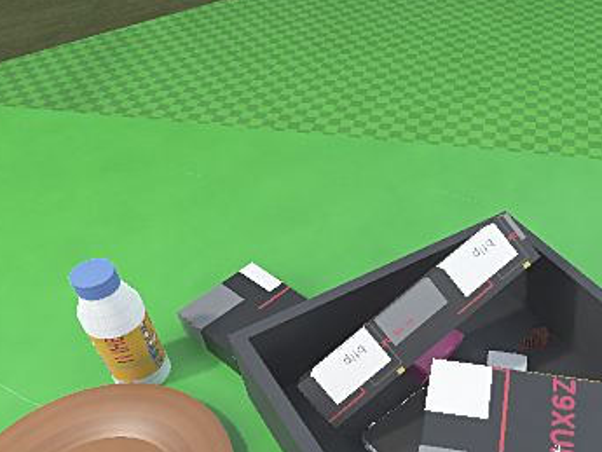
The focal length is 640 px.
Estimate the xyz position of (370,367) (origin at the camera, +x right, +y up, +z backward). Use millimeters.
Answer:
(48, -99, -445)

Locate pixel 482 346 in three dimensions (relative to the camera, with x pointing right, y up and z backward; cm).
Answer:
(15.4, -10.2, -52.8)

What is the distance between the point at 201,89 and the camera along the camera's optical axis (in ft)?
7.739

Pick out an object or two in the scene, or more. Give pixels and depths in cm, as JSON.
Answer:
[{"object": "box", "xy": [234, 309], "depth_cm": 57.0}, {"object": "bottle", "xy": [119, 325], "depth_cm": 50.1}]

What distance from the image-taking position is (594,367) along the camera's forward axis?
48.9 centimetres

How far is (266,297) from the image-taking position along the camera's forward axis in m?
0.577

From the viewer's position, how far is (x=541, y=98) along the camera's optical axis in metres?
2.109

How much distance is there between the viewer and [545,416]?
29.0cm

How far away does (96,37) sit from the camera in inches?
108.37

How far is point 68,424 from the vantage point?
519 mm

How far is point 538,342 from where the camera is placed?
50.5 cm
